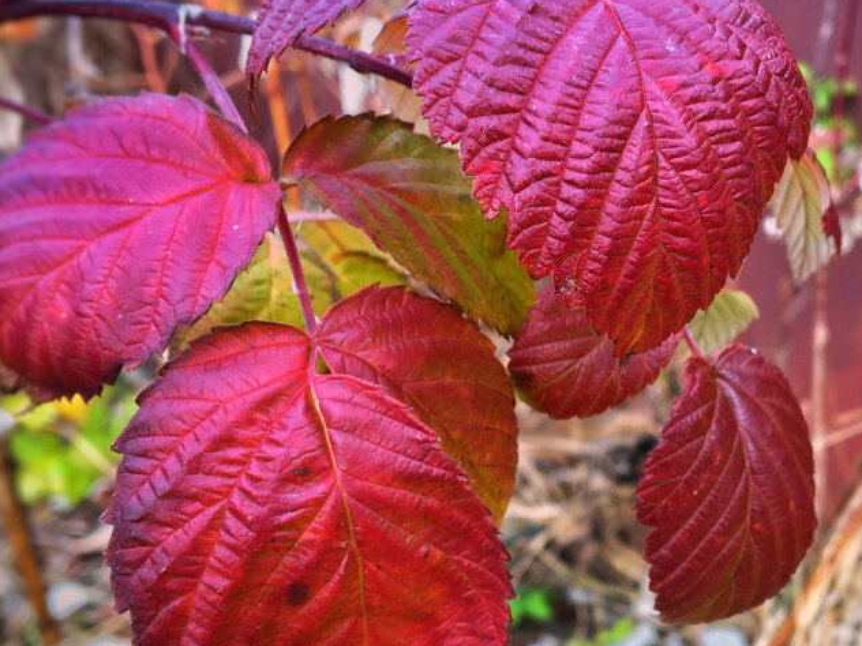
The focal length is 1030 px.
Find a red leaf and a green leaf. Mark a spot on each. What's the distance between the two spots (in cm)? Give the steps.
Red leaf: at (310, 575), depth ≈ 15.8 cm
Green leaf: at (415, 211), depth ≈ 17.7 cm
Gap across the image ≈ 6.0 cm
Depth gap = 17.7 - 15.8 = 1.9 cm
Straight-line distance = √(gap across the image² + depth gap²) = √(6.0² + 1.9²) = 6.3 cm
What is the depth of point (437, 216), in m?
0.179
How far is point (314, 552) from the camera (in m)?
0.157
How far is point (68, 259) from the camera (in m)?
0.173
